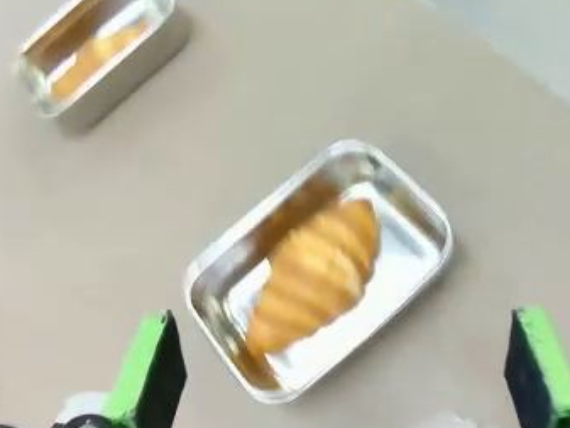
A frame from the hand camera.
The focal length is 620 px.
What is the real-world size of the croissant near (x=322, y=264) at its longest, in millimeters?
116 millimeters
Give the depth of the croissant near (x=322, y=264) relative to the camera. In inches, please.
17.0 inches
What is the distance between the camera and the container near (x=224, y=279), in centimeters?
49.1 centimeters
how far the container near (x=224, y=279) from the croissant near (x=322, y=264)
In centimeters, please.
9.9 centimeters
